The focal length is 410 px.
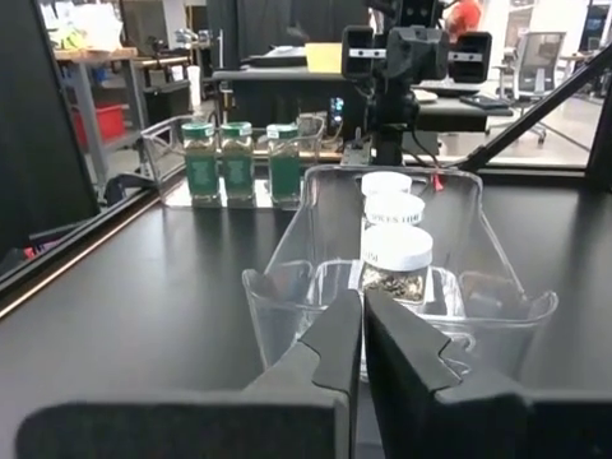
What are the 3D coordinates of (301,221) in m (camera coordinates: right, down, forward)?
(-0.004, -0.007, 0.369)

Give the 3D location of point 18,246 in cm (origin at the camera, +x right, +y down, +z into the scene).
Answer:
(-109.0, 6.6, 160.5)

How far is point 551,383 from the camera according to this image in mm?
288

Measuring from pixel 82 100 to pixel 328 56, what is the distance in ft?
6.85

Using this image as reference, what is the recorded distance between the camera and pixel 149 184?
64.7 cm

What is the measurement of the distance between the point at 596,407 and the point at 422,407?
0.03m

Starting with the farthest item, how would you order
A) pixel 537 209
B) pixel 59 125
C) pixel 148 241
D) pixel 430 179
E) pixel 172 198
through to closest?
pixel 59 125 > pixel 172 198 > pixel 537 209 > pixel 148 241 > pixel 430 179

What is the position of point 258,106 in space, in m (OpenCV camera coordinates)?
(-0.145, -0.375, 1.268)

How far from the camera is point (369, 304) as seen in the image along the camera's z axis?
0.311 feet

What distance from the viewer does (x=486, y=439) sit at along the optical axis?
0.04 metres

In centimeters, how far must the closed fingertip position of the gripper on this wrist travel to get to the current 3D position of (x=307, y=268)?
29.5

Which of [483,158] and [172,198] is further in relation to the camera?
[483,158]

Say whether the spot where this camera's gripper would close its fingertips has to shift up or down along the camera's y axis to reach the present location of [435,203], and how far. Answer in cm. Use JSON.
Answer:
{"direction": "up", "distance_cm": 4.7}

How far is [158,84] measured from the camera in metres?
3.62

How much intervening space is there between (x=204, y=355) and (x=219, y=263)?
0.14 m

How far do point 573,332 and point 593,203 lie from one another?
34.1 centimetres

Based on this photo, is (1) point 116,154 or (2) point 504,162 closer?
(2) point 504,162

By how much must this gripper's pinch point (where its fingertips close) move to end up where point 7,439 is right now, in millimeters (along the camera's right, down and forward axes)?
(-204, 112, 157)

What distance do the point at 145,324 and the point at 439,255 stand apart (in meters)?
0.30

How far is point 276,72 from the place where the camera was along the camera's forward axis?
47.39 inches

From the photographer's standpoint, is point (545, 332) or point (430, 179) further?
point (430, 179)

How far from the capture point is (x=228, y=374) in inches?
12.15

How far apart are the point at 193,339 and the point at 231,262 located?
0.13 metres

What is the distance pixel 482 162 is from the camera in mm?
713

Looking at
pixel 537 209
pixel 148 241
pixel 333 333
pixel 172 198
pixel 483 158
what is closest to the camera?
pixel 333 333

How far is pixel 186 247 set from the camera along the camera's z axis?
0.49m

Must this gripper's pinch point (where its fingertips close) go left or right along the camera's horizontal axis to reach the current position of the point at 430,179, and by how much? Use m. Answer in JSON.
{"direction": "right", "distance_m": 0.110}
